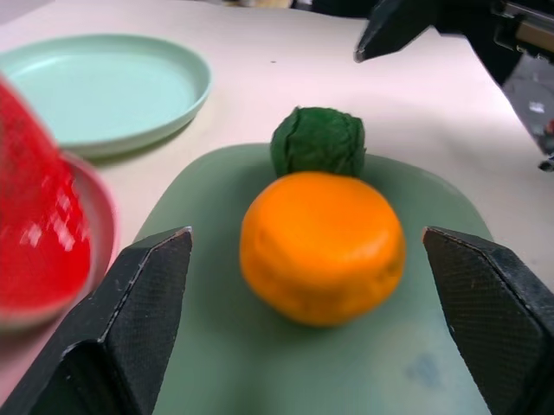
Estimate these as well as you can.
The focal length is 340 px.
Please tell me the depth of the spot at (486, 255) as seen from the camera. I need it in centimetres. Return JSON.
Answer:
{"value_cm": 7.3}
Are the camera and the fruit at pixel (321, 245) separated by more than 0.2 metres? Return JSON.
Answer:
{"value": false}
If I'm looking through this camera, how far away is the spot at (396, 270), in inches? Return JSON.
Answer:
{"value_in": 5.5}
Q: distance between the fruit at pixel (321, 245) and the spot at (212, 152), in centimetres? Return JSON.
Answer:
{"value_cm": 15.0}
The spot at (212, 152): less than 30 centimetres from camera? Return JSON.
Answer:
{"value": true}
